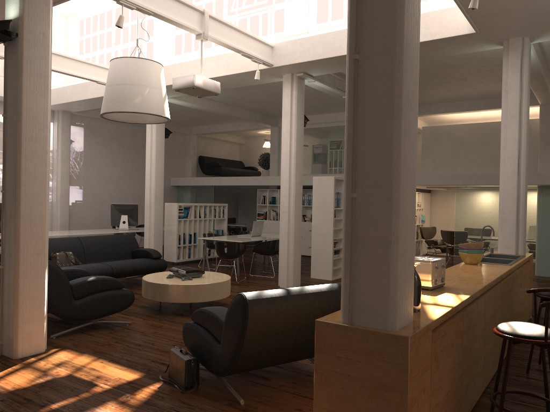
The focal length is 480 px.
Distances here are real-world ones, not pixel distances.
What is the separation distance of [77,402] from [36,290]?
1944 millimetres

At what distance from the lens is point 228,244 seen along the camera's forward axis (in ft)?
38.1

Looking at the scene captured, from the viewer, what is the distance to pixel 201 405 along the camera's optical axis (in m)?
4.65

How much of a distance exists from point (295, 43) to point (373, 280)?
804 centimetres

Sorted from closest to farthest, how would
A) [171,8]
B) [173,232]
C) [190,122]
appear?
[171,8] → [173,232] → [190,122]

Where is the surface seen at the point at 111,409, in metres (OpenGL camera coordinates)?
(-1.55, -1.93, -4.53)

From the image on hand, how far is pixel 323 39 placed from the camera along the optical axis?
32.2 feet

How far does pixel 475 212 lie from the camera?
14.3 metres

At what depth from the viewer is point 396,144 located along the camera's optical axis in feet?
10.3

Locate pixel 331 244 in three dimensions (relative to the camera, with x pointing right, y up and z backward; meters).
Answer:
(1.47, -1.00, -12.35)

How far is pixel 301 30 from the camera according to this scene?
37.2 feet

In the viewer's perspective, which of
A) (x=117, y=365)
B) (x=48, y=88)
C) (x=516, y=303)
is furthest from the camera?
(x=516, y=303)

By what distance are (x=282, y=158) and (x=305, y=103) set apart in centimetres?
529

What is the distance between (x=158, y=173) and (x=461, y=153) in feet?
31.8

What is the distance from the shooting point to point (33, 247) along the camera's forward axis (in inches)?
235

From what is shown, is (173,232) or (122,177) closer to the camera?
(173,232)

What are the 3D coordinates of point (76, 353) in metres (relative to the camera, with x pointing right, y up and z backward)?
(-2.56, -1.90, -6.13)

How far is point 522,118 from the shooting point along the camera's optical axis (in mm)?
8392

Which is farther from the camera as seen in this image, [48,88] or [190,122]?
[190,122]

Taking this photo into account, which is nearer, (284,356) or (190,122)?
(284,356)

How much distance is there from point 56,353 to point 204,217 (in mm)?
9499

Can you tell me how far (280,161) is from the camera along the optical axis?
19.1 metres

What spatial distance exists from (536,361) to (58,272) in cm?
655
